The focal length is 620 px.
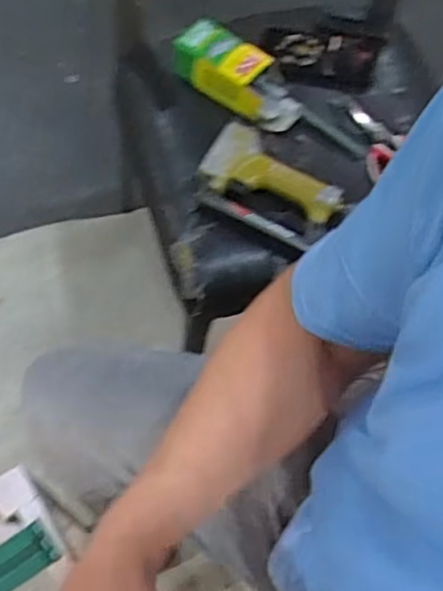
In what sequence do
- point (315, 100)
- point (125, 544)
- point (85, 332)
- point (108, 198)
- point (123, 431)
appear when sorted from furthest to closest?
1. point (108, 198)
2. point (85, 332)
3. point (315, 100)
4. point (123, 431)
5. point (125, 544)

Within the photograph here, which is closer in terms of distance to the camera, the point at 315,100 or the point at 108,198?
the point at 315,100

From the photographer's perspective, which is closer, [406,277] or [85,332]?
[406,277]

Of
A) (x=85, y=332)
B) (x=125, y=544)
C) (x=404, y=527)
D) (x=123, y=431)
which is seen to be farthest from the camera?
(x=85, y=332)

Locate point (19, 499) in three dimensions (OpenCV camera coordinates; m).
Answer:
(-0.210, 0.213, 0.622)

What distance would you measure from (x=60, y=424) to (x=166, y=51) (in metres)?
0.542

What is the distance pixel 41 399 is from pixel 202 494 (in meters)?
0.253

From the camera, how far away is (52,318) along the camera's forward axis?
48.23 inches

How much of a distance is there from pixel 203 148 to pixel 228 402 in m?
0.508

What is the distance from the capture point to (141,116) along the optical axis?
2.745 feet

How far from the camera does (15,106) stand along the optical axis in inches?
59.23

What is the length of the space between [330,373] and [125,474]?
9.61 inches

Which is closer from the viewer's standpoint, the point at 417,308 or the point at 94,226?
the point at 417,308

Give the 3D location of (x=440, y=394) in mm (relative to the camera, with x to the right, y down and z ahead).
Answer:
(101, 46, 284)

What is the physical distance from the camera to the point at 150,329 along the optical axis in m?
1.254

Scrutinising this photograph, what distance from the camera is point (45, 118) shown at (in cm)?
151.5

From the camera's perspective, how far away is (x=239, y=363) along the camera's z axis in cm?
41.9

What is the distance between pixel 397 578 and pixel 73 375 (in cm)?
36.3

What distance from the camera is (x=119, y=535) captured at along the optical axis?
1.125 feet

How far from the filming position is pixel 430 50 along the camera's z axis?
1.881 meters

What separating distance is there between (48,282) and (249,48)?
0.633 meters

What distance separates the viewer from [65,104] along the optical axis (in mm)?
1511

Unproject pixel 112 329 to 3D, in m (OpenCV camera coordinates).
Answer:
(-0.222, 0.069, 1.246)
